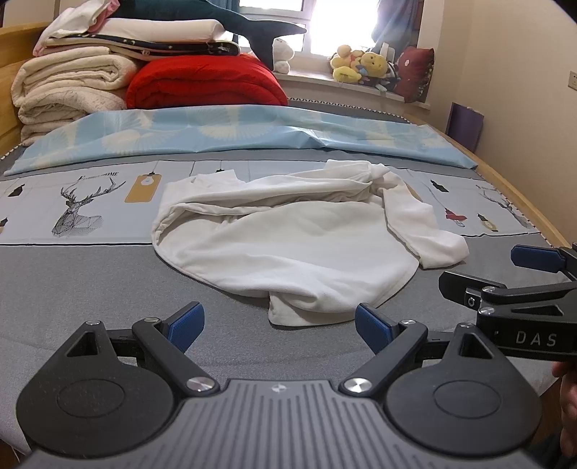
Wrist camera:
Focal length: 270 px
How far off is the surface at (371, 51) from whoever took this picture?
Answer:
59.7 in
Range to the dark red cushion at (414, 74)?
Answer:
48.1 in
Compute the depth of the surface at (428, 111) in camera coordinates.
Answer:
53.6 in
closer one? the light blue sheet at (230, 130) / the white shirt at (288, 245)
Answer:
The white shirt
